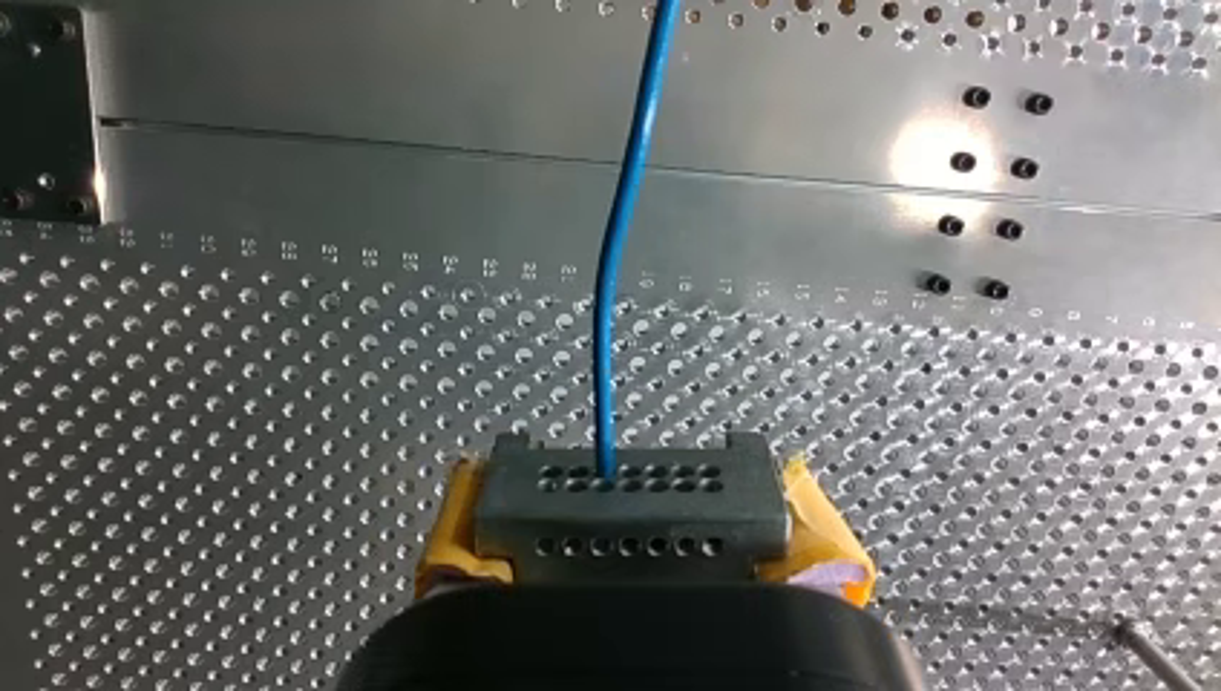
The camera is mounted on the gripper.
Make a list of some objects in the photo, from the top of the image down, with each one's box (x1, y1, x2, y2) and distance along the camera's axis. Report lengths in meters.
black metal plate: [0, 3, 101, 225], 0.412 m
black screw: [46, 20, 78, 43], 0.397 m
black screw: [1025, 92, 1054, 115], 0.409 m
black screw: [0, 187, 35, 210], 0.419 m

